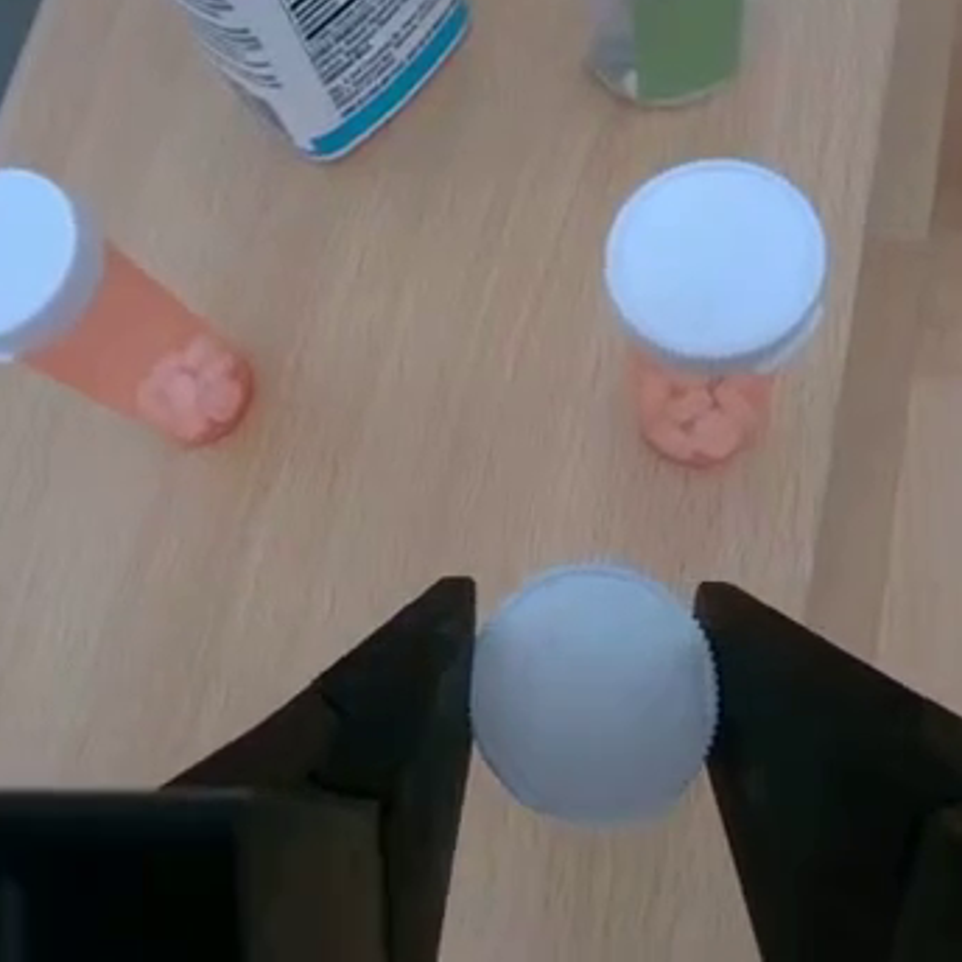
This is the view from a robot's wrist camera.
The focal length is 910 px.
### So how far away from us is the white cap at (714, 244) in this picture? I need it in centimeters. Answer in a sentence.
The white cap at (714, 244) lies at roughly 12.0 centimetres from the camera.

### how much do i slide the jaws over and up or down so they're lined up on the white cap at (714, 244)
I need it in centimeters. Answer in a sentence.
The planar move that aligns the end effector with the white cap at (714, 244) is 1.7 centimetres right and 4.2 centimetres up.

### How far the fingers are from the orange bottle at (32, 292)? I need it in centimeters. Answer in a sentence.
The separation between the fingertips and the orange bottle at (32, 292) measures 9.2 centimetres.

